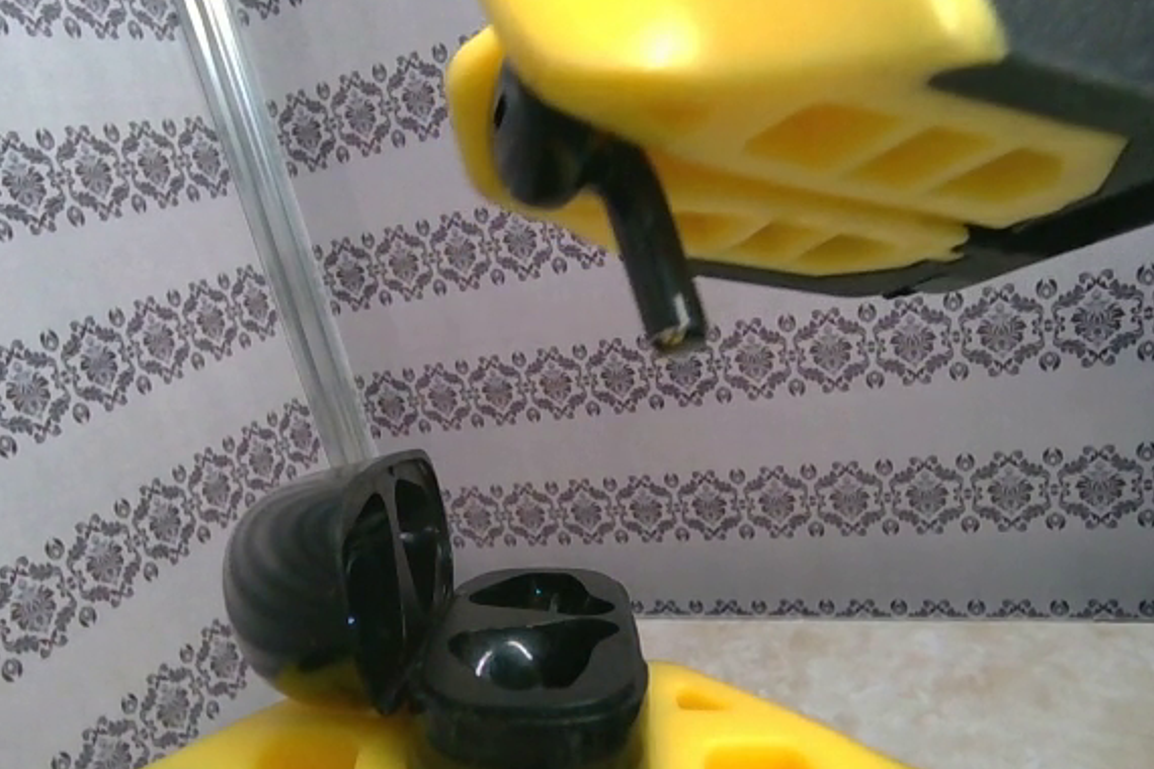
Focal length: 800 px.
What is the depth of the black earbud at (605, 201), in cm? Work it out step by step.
Physical span ~ 2.8 cm
Edges: (498, 88), (702, 305)
Span in the image = sqrt((702 - 498)**2 + (305 - 88)**2) = 298 px
Distance from the camera = focal length * physical span / span in the image = 800 * 2.8 / 298 = 7.5 cm
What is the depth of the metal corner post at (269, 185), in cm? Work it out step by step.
Physical span ~ 4.7 cm
Edges: (240, 195), (288, 179)
Span in the image = sqrt((288 - 240)**2 + (195 - 179)**2) = 51 px
Distance from the camera = focal length * physical span / span in the image = 800 * 4.7 / 51 = 73.7 cm
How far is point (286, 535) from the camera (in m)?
0.081
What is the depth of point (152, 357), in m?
0.637
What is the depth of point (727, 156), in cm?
7.7
